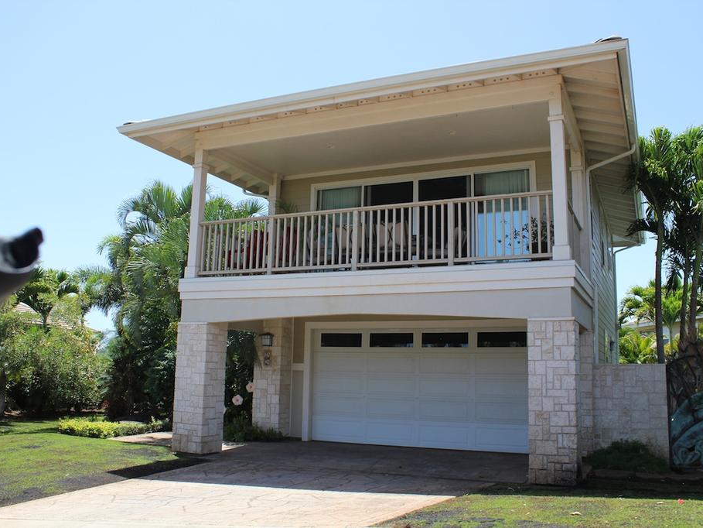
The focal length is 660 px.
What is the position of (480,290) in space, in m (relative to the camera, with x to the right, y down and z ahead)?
(1.84, 0.38, 9.36)

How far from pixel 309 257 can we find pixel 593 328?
512 cm

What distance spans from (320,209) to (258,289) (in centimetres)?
348

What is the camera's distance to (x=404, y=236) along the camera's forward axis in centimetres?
1111

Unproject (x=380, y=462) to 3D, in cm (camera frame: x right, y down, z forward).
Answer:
(48, 322, 1066)

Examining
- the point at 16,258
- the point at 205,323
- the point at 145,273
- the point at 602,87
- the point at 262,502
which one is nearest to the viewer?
the point at 16,258

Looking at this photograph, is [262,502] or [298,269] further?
[298,269]

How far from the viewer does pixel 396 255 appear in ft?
38.1

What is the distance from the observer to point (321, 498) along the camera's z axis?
7894 millimetres

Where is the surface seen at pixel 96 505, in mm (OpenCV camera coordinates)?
(-2915, 2760, 7502)

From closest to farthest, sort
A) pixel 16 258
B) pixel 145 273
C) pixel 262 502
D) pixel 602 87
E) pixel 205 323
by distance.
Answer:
pixel 16 258, pixel 262 502, pixel 602 87, pixel 205 323, pixel 145 273

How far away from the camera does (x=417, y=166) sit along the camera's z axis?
1272 cm

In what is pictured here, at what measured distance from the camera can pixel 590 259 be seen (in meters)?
11.7

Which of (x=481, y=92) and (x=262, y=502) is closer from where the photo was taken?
(x=262, y=502)

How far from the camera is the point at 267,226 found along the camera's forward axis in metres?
12.2

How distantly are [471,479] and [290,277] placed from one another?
4.13m

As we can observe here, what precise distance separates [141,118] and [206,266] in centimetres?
282

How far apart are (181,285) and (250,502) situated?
188 inches

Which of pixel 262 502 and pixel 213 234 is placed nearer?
pixel 262 502

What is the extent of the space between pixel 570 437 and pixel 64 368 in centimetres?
1292

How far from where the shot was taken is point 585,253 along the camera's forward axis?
11.3 meters

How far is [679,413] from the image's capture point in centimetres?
989

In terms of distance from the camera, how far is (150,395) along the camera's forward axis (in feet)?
54.5
